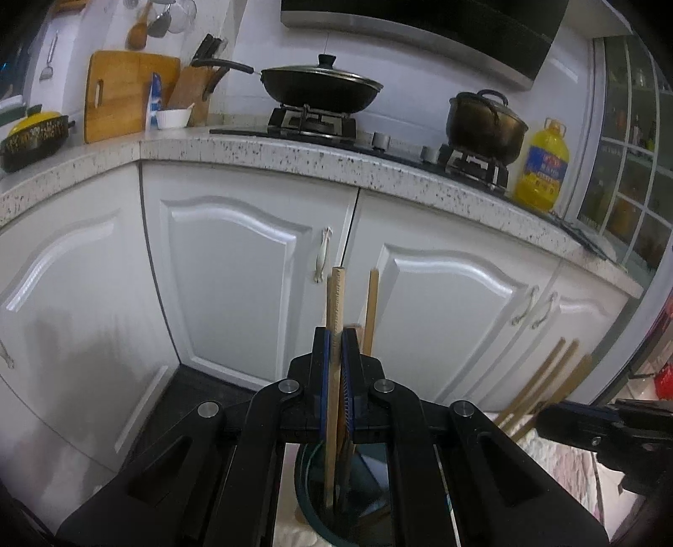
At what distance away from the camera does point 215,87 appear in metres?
0.614

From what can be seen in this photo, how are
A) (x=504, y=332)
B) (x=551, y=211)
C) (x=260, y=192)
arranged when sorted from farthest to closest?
1. (x=551, y=211)
2. (x=504, y=332)
3. (x=260, y=192)

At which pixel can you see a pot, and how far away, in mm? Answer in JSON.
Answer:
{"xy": [484, 120], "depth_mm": 447}

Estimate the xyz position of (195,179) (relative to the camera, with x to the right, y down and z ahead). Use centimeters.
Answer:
(-24.8, -17.3, 39.8)

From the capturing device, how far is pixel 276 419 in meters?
0.063

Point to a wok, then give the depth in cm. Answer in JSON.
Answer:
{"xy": [320, 86], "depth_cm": 46.2}

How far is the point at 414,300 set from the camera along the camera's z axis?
47.4cm

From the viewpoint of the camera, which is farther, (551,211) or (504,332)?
(551,211)

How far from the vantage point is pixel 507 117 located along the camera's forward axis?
0.422 meters

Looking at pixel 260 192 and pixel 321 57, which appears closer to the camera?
pixel 260 192

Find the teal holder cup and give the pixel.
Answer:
(307,492)

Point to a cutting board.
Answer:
(122,93)

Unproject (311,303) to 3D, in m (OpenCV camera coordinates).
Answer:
(-0.042, 0.056, 0.509)

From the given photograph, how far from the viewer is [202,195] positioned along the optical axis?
16.32 inches

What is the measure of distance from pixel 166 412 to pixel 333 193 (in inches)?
31.25

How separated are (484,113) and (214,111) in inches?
34.51

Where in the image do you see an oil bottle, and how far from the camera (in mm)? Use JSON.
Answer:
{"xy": [543, 166], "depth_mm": 614}

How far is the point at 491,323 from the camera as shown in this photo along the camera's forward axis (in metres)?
0.481

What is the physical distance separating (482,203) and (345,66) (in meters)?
0.729

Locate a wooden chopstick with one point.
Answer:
(337,303)

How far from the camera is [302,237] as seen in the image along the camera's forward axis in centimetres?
43.6

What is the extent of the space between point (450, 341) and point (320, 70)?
66.0 centimetres

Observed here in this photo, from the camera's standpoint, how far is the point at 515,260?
0.397 metres
